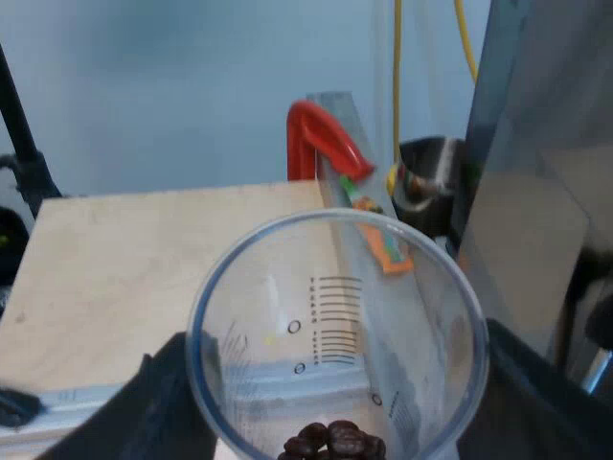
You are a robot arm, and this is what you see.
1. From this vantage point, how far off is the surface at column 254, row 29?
Roughly 38.0 in.
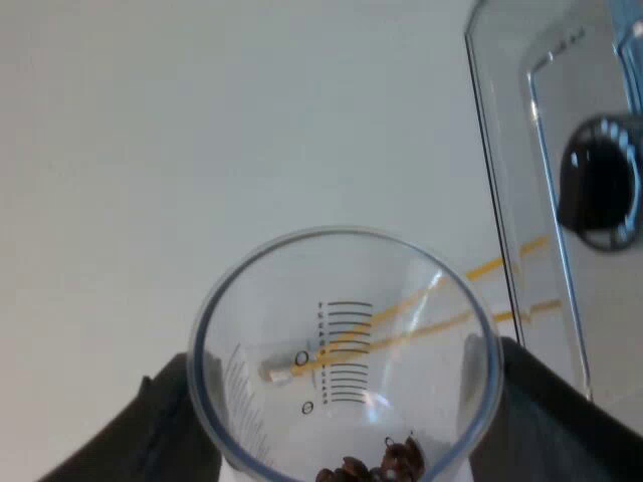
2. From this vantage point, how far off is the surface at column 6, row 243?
Roughly 14.9 in.
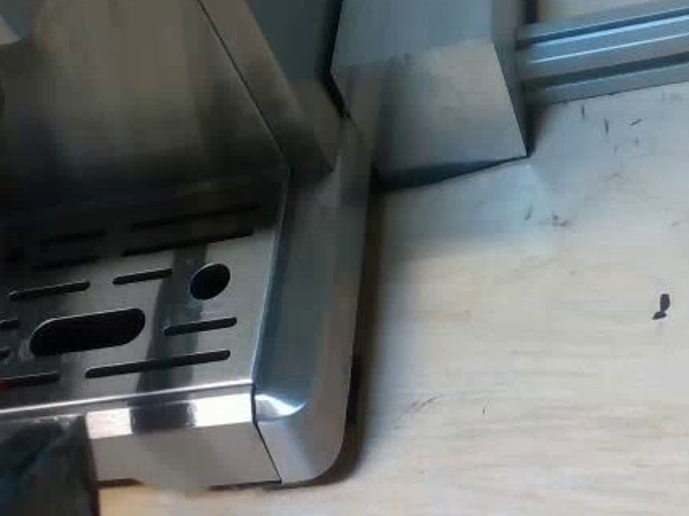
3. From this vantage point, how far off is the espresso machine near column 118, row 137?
Roughly 17.8 in.
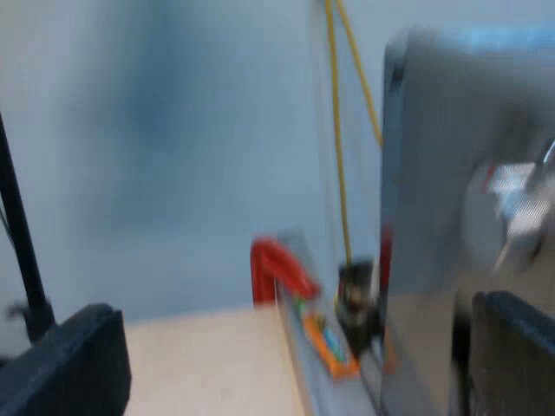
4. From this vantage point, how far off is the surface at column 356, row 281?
Roughly 21.7 in.
